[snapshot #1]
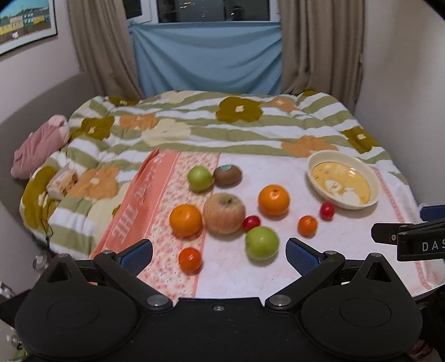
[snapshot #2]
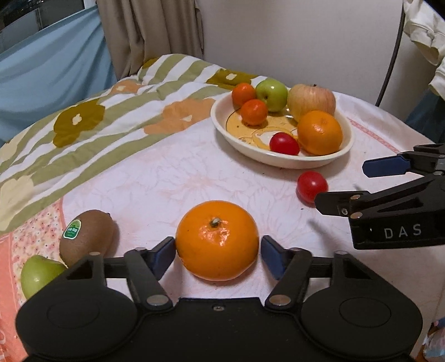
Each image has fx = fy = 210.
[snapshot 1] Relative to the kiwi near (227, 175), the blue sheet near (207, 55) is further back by 89 centimetres.
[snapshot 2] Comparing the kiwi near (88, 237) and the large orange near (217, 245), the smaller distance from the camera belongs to the large orange.
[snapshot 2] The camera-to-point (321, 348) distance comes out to 4 centimetres.
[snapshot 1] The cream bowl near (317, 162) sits 48 centimetres from the camera.
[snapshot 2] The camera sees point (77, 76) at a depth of 91 centimetres.
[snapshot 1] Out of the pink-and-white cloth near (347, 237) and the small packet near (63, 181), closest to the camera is the pink-and-white cloth.
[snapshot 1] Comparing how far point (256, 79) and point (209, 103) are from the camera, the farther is point (256, 79).
